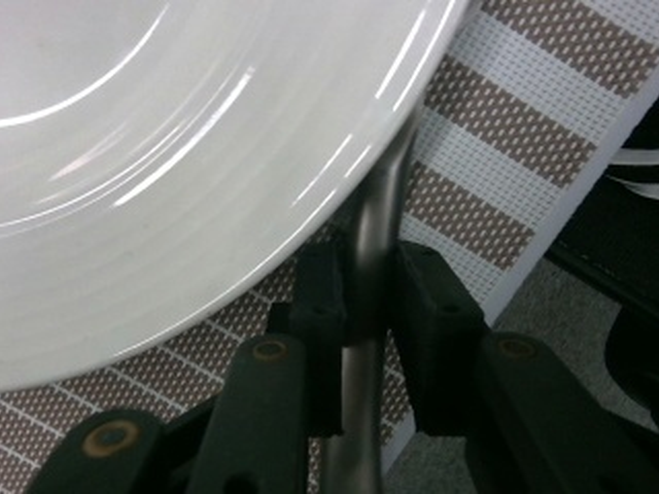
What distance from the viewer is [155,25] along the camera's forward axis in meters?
0.095

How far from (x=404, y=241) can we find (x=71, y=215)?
0.207 ft

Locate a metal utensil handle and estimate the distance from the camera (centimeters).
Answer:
(377, 221), 8.7 centimeters

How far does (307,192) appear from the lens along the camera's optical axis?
71mm

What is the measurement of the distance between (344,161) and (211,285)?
3.0 cm

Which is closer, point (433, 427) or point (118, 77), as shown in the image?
point (433, 427)

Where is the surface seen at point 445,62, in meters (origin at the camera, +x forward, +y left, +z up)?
(0.097, -0.025, 0.040)

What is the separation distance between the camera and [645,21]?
9.4 centimetres

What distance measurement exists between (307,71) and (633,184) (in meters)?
0.221

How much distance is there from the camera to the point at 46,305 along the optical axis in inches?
3.09

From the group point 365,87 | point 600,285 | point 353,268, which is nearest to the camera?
point 365,87

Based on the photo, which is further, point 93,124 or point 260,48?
point 93,124

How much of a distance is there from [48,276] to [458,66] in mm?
92

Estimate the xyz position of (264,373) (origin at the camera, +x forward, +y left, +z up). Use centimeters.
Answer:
(6.3, 0.9, -1.8)

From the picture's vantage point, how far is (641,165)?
0.222 metres

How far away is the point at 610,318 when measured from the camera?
2.463ft

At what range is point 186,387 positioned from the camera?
0.116 m

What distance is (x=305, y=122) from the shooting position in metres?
0.071
